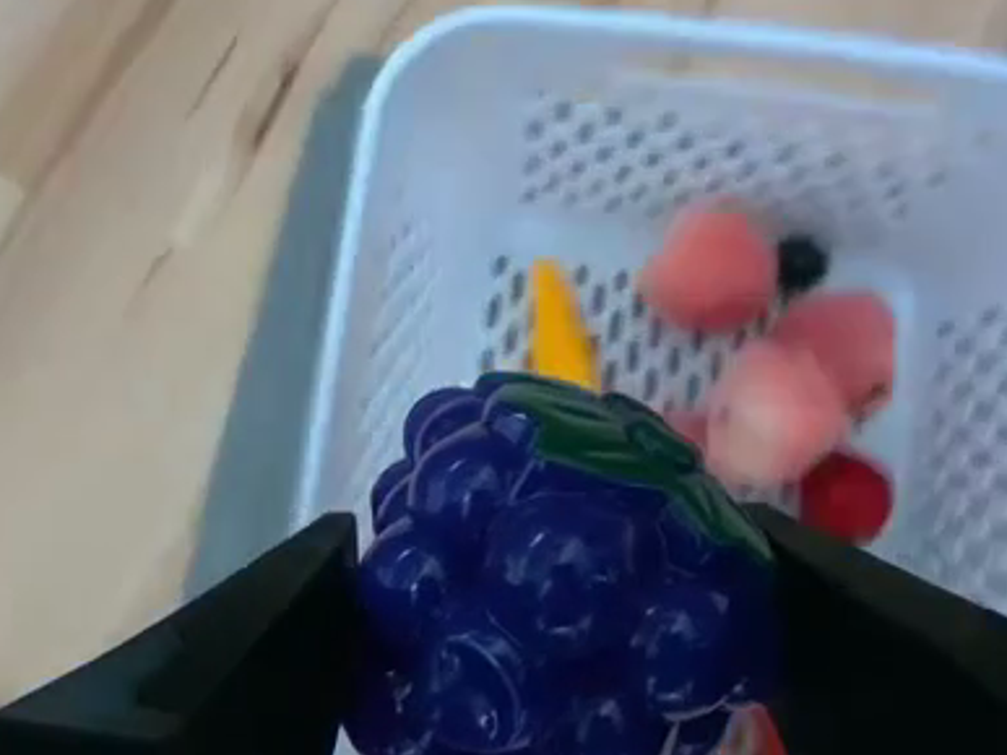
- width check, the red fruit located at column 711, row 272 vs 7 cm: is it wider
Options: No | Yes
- No
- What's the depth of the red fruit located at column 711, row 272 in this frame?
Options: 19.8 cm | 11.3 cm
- 19.8 cm
